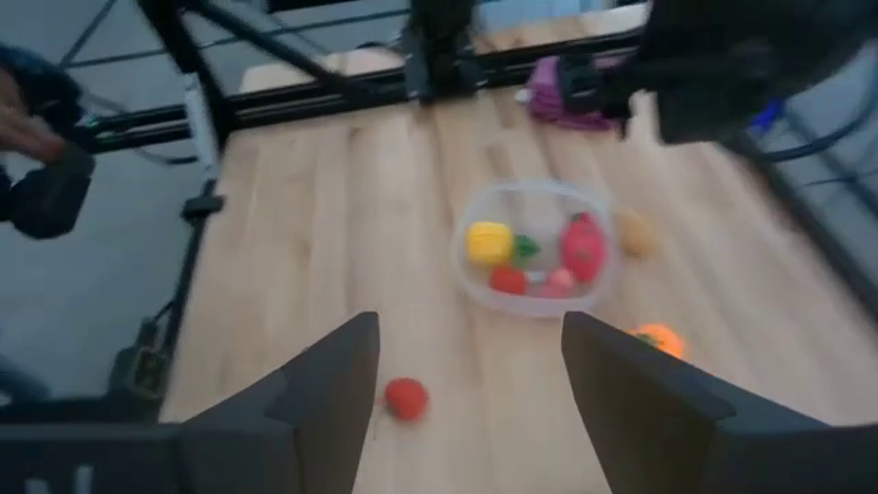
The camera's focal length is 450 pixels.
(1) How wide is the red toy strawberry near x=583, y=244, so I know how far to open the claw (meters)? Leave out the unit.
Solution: 0.047
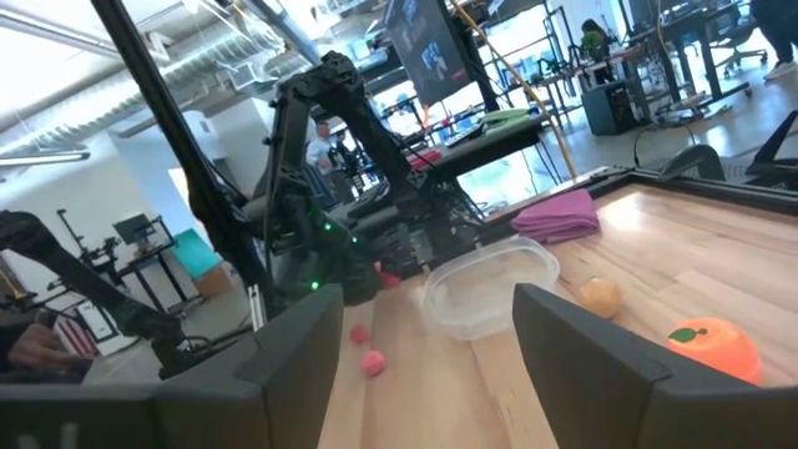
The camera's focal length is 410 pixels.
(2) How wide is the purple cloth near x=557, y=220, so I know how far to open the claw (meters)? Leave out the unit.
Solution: 0.124
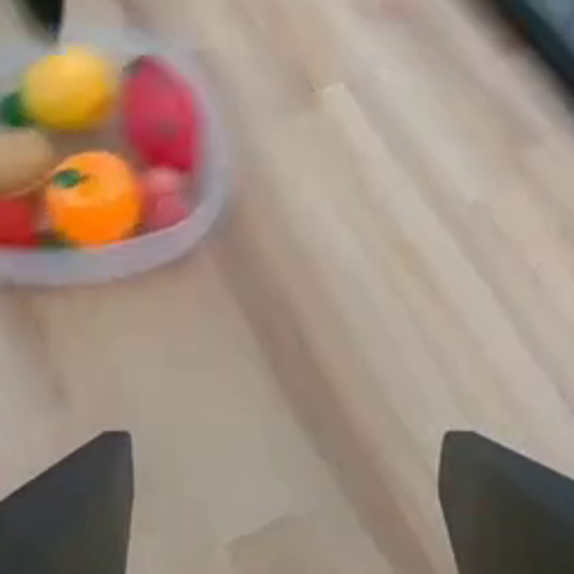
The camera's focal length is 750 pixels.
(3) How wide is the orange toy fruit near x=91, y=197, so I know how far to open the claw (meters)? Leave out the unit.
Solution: 0.052
